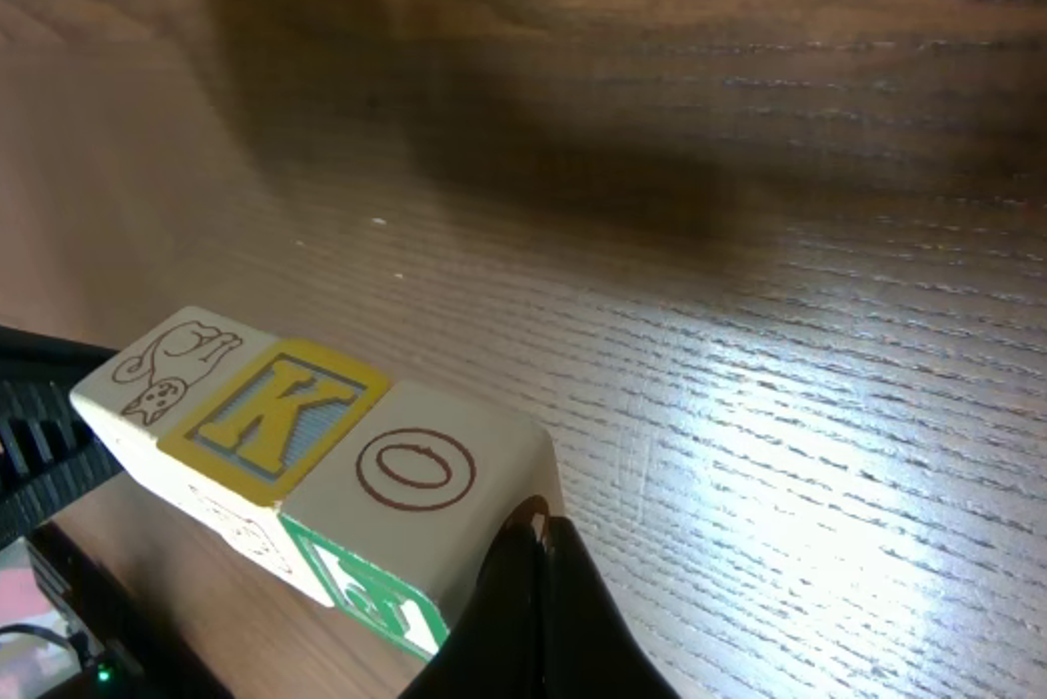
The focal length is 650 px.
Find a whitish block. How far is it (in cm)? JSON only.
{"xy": [399, 507], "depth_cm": 9.2}
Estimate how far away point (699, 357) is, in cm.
14.6
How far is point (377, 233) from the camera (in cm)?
19.9
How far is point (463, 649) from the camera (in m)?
0.062
